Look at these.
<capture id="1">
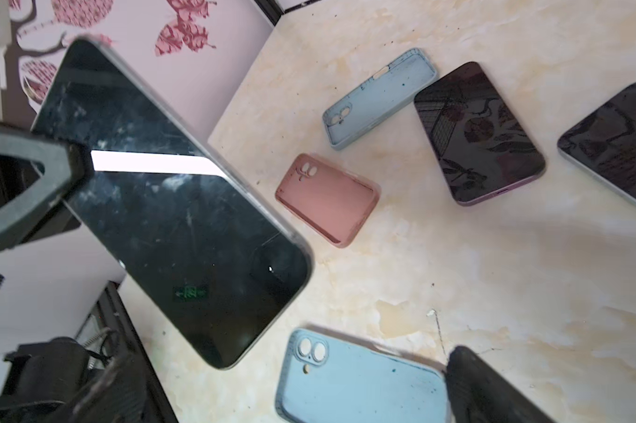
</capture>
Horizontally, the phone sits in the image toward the right.
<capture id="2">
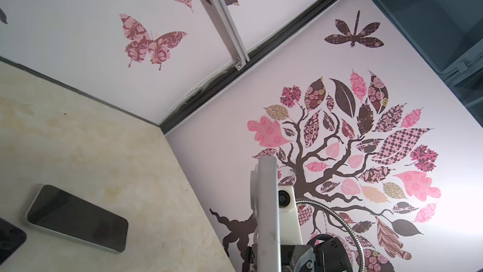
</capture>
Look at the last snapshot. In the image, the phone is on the left.
